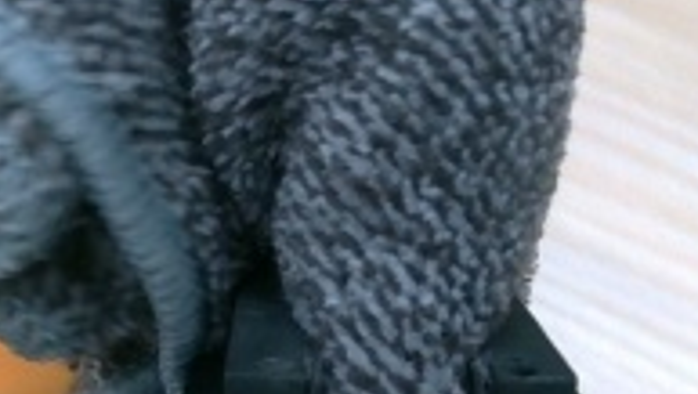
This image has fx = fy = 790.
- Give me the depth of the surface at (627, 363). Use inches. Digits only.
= 8
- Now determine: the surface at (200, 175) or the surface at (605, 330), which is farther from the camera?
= surface at (605, 330)
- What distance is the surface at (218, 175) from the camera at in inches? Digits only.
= 3
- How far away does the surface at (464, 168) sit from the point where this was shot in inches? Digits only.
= 3
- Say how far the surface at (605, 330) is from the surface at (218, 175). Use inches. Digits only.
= 6
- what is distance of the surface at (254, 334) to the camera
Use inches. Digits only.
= 3
